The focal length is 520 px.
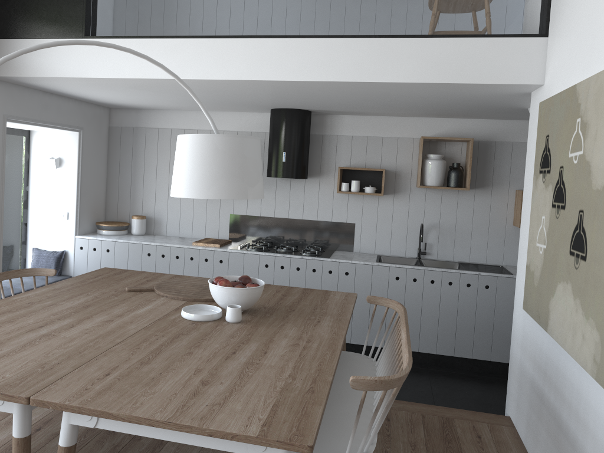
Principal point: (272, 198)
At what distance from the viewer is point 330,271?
5.41 meters

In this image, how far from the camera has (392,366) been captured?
2421 millimetres

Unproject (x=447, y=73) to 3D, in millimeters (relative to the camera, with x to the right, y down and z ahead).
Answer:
(1114, -794, 3306)

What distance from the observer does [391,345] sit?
2.74 meters

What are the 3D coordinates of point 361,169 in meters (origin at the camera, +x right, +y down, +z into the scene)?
(0.87, -0.28, 5.08)

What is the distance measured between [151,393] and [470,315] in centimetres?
357

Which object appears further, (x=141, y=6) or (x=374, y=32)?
(x=141, y=6)

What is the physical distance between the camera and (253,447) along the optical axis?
1606mm

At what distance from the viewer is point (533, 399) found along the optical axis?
296 centimetres

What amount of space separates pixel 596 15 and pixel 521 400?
87.9 inches

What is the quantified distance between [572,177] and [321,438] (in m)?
1.62

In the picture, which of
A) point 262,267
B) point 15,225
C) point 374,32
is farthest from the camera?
point 15,225

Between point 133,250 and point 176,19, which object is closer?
point 176,19

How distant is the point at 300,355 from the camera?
2236 millimetres

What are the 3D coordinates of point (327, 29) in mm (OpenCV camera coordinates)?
(375, -1150, 3539)

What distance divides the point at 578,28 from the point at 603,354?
64.5 inches

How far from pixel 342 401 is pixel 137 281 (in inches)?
64.5

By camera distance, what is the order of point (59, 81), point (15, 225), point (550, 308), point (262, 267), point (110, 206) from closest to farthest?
point (550, 308), point (59, 81), point (262, 267), point (15, 225), point (110, 206)

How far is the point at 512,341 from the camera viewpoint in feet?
11.5

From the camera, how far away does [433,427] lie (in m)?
3.23

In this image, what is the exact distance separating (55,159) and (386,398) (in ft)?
14.4

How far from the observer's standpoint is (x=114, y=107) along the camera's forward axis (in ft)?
19.0

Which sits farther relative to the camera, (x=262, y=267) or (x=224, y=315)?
(x=262, y=267)
